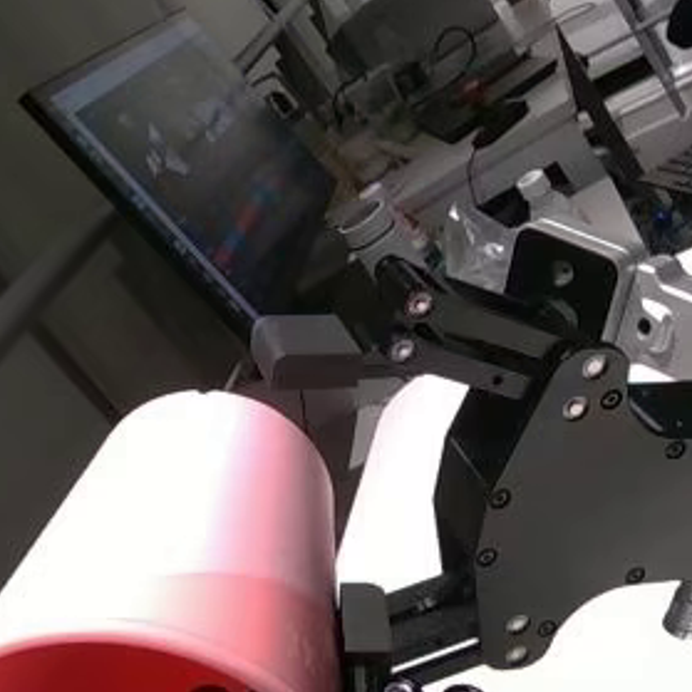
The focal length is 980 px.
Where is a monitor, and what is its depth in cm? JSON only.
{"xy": [162, 117], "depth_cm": 123.1}
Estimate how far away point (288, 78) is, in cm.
251.0
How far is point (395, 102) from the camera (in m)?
2.00
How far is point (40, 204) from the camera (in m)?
1.59
